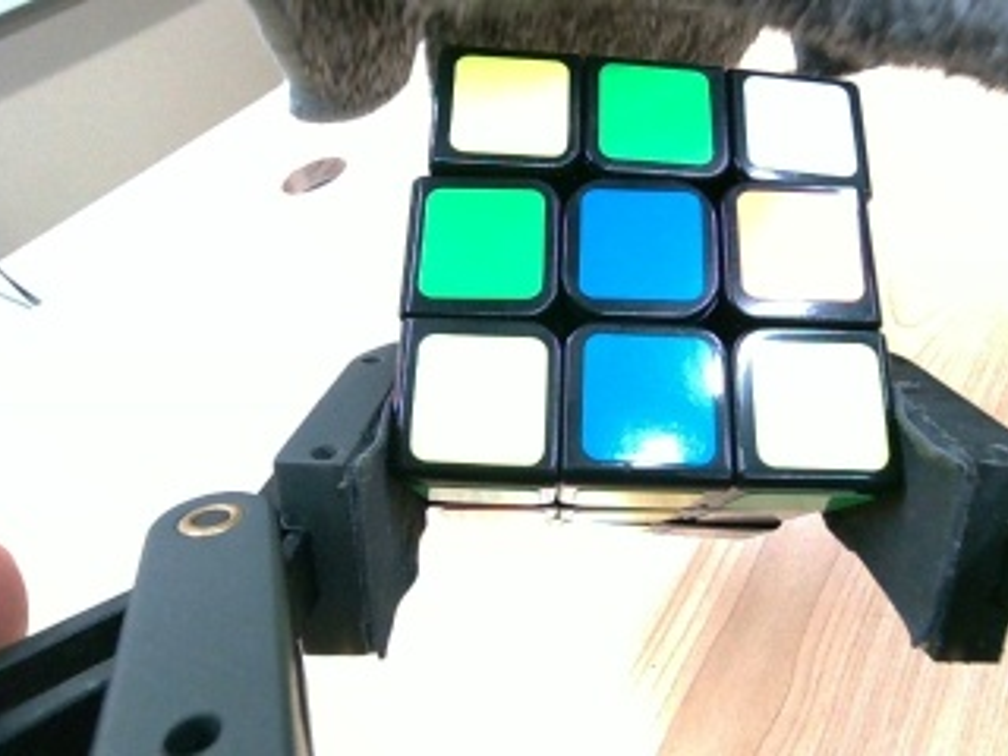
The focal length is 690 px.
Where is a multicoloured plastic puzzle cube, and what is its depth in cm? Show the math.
Location: (644, 379)
Edge pixels: (406, 276), (878, 306)
Size in pixels = sqrt((878 - 406)**2 + (306 - 276)**2) = 473 px
Physical size ~ 5.9 cm
Depth = focal length * physical size / size in pixels = 690 * 5.9 / 473 = 8.6 cm
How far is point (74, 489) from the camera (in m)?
0.299
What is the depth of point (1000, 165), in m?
0.308
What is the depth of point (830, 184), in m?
0.090
